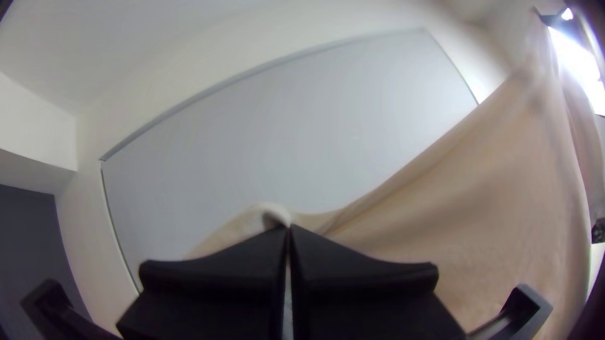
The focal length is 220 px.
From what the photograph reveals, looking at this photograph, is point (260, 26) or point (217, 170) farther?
point (260, 26)

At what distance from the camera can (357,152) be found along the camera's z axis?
0.741 meters

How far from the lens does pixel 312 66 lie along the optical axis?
2.631ft

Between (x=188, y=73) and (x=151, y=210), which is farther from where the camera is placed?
(x=188, y=73)

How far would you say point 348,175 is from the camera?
2.392 feet

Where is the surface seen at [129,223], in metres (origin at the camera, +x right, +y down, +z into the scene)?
(-0.659, 0.205, 0.718)

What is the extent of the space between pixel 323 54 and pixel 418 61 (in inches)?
18.97

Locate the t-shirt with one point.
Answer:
(491, 208)

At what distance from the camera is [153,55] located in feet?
2.738

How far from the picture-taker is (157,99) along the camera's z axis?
2.623 feet

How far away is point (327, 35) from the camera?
82.9cm

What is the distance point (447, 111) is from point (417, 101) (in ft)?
0.573

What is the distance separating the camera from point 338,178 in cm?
72.8

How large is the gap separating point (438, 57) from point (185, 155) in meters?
1.299

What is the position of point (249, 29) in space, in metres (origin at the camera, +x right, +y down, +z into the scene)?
(-0.178, -0.676, 0.844)

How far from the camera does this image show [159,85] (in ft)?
2.664

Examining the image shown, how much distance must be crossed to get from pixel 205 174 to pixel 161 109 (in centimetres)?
36.9
